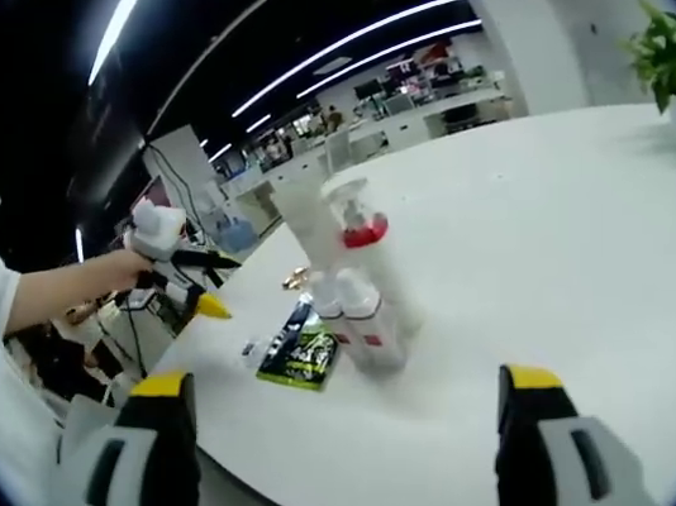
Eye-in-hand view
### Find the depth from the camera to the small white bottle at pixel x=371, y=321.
Roughly 20.9 cm.

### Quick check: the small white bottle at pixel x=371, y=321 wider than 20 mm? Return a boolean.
True

